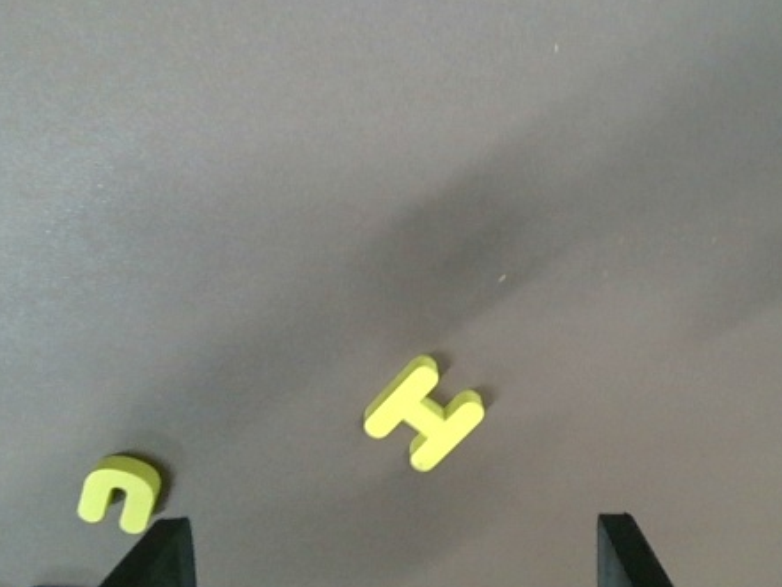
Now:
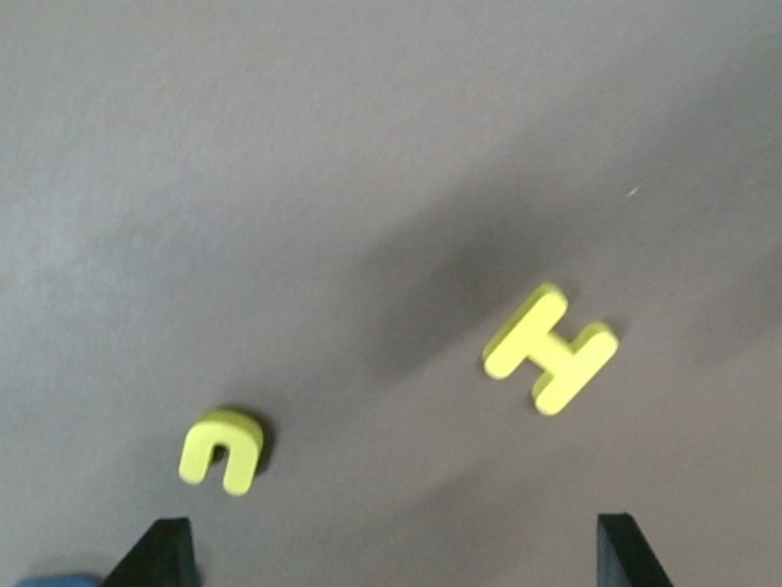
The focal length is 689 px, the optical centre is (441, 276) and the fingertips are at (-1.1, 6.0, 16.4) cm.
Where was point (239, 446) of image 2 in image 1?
[136, 490]
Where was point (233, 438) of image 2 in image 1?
[130, 483]
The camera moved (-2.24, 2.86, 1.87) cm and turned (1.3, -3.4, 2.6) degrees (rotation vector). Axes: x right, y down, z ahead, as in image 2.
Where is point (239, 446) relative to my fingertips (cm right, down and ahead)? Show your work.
Match in image 1: (136, 490)
Lens distortion: small
With the camera's turn undone = (136, 490) rotated by (-1.3, 3.4, -2.6) degrees = (192, 515)
Disparity in y = 515 - 446 = 69 px
Pixels from centre = 515 - 276 = 239 px
Depth = (focal length · move down - pixels from centre · move ahead) / disparity = (689 · 2.86 - 239 · 1.87) / 69 = (1970.54 - 446.93) / 69 = 1523.61 / 69 = 22.1 cm
Right of the camera = (x - centre x) · depth / focal length = (239 - 441) · 22.1 / 689 = -6.5 cm
Down from the camera = (y - centre y) · depth / focal length = (446 - 276) · 22.1 / 689 = 5.5 cm
Offset = (right, down, depth) - fingertips = (-6.5, 5.5, 22.1) - (-1.1, 6.0, 16.4) = (-5.4, -0.5, 5.7) cm
Between the fingers? no
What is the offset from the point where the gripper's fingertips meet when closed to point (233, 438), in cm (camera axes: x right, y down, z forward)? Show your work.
Match in image 1: (130, 483)
Lens distortion: small
With the camera's turn undone = (130, 483) rotated by (-1.3, 3.4, -2.6) degrees = (186, 508)
Disparity in y = 508 - 438 = 70 px
Pixels from centre = 508 - 276 = 232 px
Depth = (focal length · move down - pixels from centre · move ahead) / disparity = (689 · 2.86 - 232 · 1.87) / 70 = (1970.54 - 433.84) / 70 = 1536.7 / 70 = 22.0 cm
Right of the camera = (x - centre x) · depth / focal length = (233 - 441) · 22.0 / 689 = -6.6 cm
Down from the camera = (y - centre y) · depth / focal length = (438 - 276) · 22.0 / 689 = 5.2 cm
Offset = (right, down, depth) - fingertips = (-6.6, 5.2, 22.0) - (-1.1, 6.0, 16.4) = (-5.5, -0.8, 5.6) cm
Between the fingers? no
